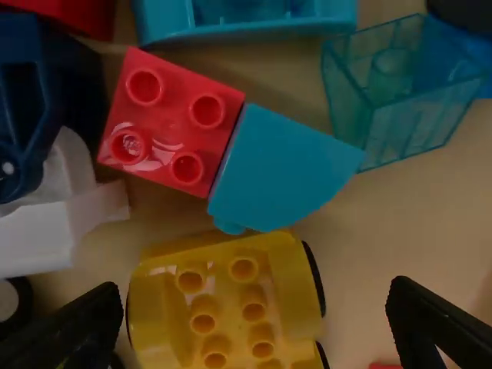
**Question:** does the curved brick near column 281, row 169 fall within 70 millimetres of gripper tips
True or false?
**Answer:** true

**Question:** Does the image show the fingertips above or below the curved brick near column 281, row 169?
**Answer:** below

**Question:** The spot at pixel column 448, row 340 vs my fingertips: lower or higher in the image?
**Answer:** lower

